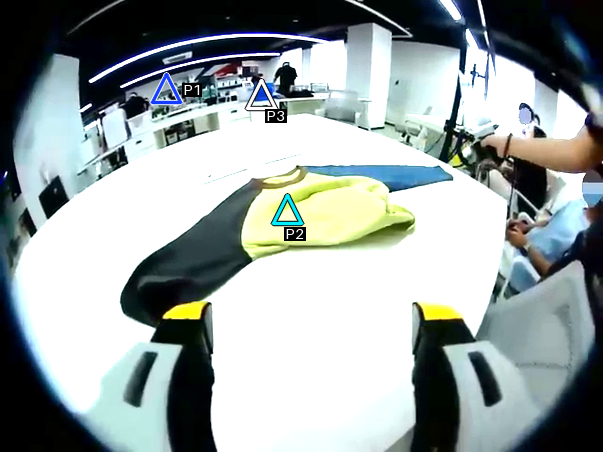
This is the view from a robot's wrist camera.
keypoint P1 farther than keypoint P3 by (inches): 55
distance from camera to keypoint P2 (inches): 13
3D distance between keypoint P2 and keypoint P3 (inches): 97
